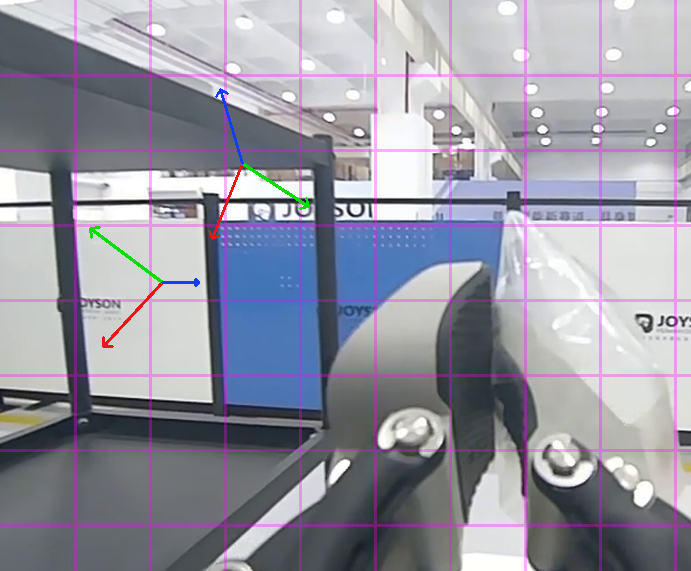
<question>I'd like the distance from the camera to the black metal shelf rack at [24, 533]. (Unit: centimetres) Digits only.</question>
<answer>51</answer>
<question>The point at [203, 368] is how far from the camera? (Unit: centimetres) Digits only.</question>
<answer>298</answer>
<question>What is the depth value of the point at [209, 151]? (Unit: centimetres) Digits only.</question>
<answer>58</answer>
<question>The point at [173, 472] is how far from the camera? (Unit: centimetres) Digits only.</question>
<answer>63</answer>
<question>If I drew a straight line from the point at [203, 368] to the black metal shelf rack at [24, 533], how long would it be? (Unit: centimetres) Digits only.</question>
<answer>251</answer>
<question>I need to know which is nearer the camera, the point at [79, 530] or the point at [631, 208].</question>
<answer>point at [79, 530]</answer>
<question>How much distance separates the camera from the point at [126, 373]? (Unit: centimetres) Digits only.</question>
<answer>315</answer>
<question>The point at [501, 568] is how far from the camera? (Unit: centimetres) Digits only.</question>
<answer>54</answer>
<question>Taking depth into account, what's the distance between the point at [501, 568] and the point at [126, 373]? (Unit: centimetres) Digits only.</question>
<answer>290</answer>
